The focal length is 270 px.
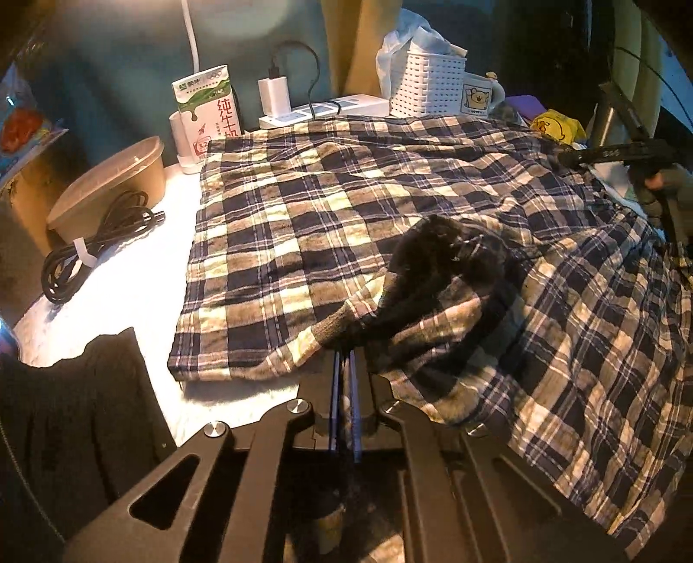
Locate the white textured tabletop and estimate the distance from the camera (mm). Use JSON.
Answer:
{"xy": [143, 277], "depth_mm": 163}

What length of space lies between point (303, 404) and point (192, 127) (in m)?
0.301

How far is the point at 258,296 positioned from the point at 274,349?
0.121ft

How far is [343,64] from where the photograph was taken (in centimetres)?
29.7

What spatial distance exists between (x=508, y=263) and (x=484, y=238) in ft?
0.149

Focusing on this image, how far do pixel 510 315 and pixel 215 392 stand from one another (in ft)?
0.532

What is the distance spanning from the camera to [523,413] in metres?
0.101

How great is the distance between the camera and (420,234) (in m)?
0.111

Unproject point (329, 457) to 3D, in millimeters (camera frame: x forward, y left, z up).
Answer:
(62, 4, -46)

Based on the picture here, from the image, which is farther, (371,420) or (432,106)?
(432,106)

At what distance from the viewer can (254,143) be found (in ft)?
0.829

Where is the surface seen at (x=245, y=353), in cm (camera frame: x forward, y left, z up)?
(12.7, 5.0, -3.3)

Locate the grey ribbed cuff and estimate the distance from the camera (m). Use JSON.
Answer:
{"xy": [333, 327], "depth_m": 0.120}

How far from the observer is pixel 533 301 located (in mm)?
136

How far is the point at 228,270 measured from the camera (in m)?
0.162

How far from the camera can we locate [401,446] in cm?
6.1

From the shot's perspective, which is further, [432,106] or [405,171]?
[432,106]

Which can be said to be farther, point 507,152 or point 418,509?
point 507,152

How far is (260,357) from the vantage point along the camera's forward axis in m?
0.126
